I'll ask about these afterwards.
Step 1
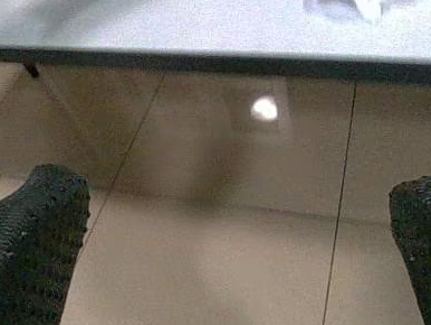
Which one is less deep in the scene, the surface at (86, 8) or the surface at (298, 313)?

The surface at (86, 8) is the nearer one.

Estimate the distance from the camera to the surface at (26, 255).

About 7.0 cm.

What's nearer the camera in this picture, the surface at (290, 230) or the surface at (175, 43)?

The surface at (175, 43).

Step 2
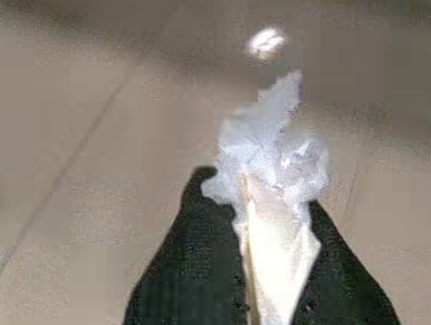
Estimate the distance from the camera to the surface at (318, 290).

I'd say 6.3 cm.

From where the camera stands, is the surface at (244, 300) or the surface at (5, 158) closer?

The surface at (244, 300) is in front.

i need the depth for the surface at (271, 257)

About 6.8 cm from the camera.

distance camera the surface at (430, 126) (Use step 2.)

Somewhere near 84.7 cm.

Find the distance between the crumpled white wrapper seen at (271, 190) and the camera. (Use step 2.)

7.7 cm.

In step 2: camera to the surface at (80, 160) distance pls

It's roughly 89.3 cm from the lens.

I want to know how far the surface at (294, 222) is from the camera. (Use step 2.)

That's 7.3 cm.

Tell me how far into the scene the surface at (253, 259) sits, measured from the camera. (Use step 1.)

Maybe 85.5 cm.

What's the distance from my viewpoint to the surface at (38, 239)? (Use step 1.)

Close to 7.4 cm.

